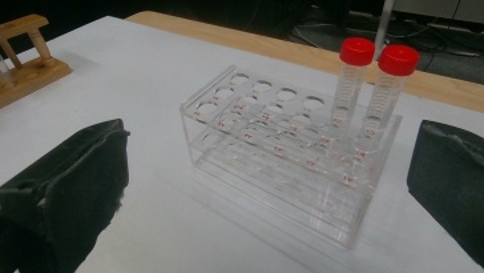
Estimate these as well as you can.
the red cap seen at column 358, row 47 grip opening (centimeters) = 2
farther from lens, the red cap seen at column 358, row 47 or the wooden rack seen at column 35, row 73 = wooden rack
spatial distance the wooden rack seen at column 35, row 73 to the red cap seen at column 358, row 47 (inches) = 17
